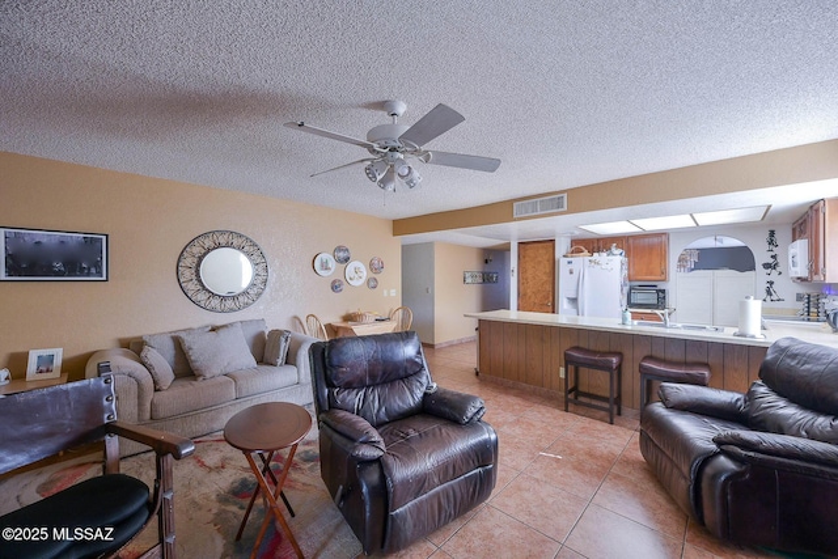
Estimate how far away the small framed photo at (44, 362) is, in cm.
278.5
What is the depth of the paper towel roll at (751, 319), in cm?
272.3
